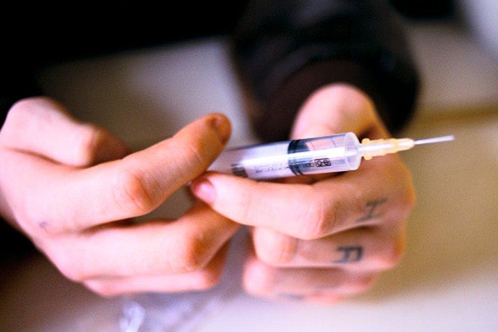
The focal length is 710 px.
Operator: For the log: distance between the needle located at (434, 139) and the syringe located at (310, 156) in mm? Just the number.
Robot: 47
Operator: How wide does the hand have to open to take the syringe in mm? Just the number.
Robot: 13
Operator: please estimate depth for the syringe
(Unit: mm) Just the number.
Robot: 275
